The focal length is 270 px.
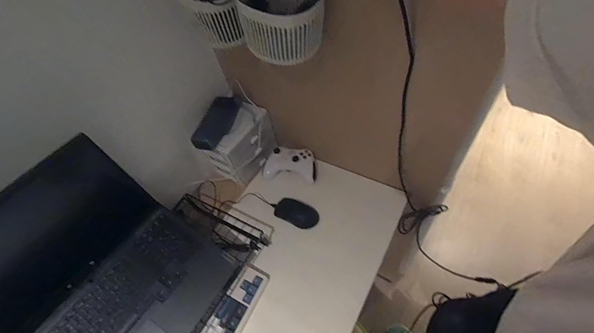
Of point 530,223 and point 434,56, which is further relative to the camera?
point 530,223

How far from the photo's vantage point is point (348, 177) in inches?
29.38

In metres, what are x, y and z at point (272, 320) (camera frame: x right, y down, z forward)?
(-0.051, 0.317, 0.564)

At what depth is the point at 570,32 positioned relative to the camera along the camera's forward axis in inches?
6.70

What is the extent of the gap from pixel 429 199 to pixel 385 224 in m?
0.124

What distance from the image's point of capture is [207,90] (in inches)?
29.55

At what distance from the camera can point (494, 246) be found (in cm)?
137.3

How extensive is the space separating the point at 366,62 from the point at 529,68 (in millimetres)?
349

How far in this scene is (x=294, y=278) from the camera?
0.622m

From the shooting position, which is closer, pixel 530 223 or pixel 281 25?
pixel 281 25

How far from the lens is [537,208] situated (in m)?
1.380

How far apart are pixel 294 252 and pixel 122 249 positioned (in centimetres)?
36.3

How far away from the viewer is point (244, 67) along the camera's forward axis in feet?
2.175

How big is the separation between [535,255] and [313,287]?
4.293 ft

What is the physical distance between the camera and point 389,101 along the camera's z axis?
576 millimetres

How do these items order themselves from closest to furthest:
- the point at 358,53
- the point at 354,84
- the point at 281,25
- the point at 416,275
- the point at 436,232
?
the point at 281,25, the point at 358,53, the point at 354,84, the point at 416,275, the point at 436,232

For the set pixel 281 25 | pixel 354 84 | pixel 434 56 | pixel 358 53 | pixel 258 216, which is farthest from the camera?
pixel 258 216

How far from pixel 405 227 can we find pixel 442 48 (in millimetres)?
423

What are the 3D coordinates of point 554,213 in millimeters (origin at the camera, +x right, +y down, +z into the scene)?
(1264, 233, 1347)

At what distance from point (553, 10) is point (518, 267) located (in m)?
1.588

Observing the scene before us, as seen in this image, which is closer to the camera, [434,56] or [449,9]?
[449,9]

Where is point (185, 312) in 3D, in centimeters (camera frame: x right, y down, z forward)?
(-21.5, 28.2, 52.8)

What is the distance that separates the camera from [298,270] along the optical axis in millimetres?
631
